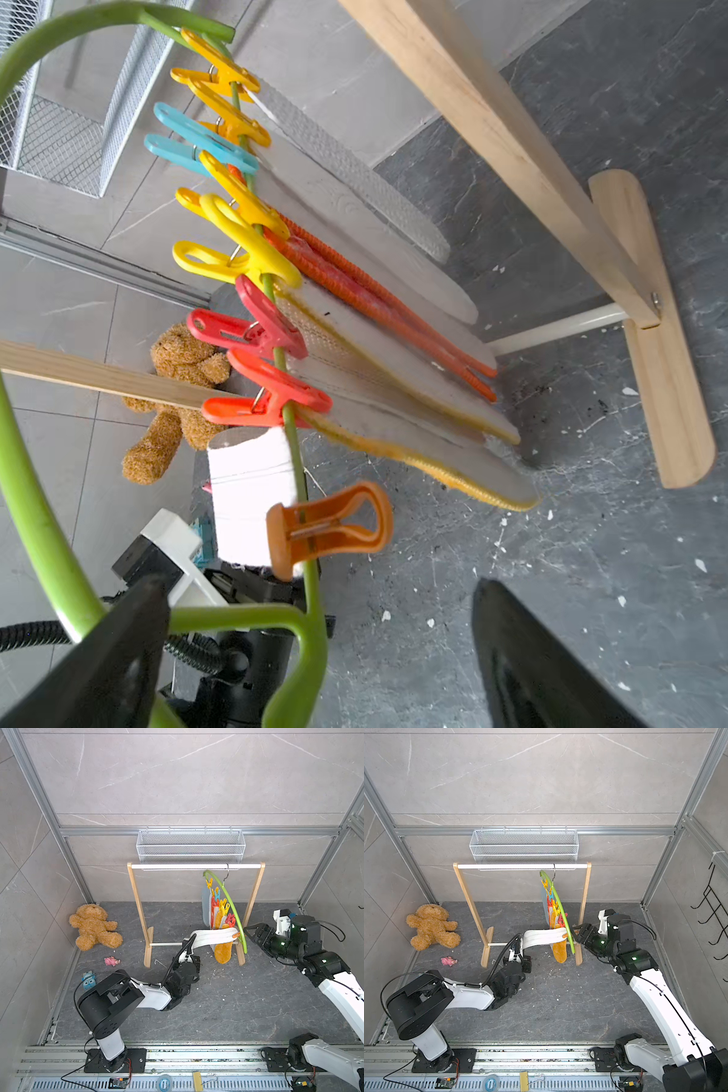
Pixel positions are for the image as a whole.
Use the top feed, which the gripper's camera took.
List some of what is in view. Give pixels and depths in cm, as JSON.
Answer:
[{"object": "orange clip", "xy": [326, 526], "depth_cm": 14.9}]

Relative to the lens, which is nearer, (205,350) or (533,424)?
(533,424)

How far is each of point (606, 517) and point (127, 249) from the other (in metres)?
0.820

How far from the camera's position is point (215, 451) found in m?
0.222

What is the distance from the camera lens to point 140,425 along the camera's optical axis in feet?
2.491

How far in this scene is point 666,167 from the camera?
1.075 feet

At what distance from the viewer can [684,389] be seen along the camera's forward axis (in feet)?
0.923

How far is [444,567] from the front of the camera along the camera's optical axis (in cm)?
37.8

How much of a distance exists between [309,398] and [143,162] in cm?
56.5

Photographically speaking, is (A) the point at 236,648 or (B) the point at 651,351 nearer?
(A) the point at 236,648

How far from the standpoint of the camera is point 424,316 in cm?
28.4

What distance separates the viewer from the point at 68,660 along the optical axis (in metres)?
0.064

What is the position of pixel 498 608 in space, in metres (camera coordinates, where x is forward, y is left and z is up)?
(0.085, -0.027, -0.046)

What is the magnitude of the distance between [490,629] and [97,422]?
2.656 feet

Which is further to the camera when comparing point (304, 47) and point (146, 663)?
point (304, 47)

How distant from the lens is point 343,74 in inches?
18.15

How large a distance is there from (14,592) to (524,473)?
0.747 metres

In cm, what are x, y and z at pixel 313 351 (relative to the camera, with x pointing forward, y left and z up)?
(19.6, 2.6, 0.5)
